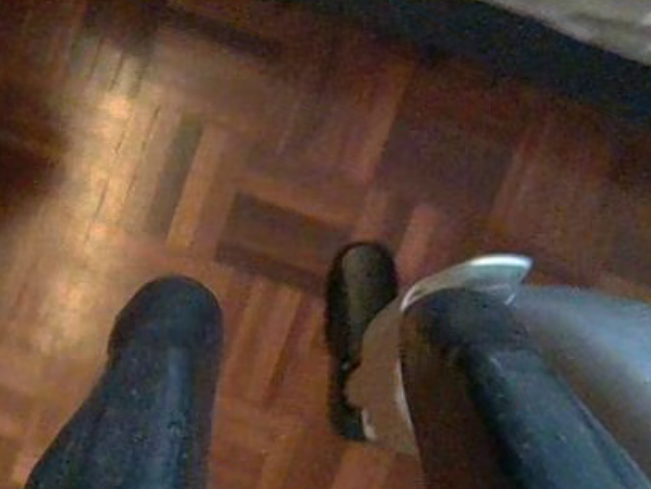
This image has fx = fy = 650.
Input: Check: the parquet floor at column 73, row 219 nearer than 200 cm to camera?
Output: yes
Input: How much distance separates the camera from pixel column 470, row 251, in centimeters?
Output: 66.9 cm
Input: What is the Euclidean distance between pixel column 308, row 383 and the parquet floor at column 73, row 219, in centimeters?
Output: 29.7 cm
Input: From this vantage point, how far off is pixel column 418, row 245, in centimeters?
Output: 66.6 cm
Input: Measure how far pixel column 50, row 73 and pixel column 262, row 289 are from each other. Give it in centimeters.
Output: 30.9 cm
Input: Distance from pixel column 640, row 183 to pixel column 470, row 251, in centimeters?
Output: 18.2 cm
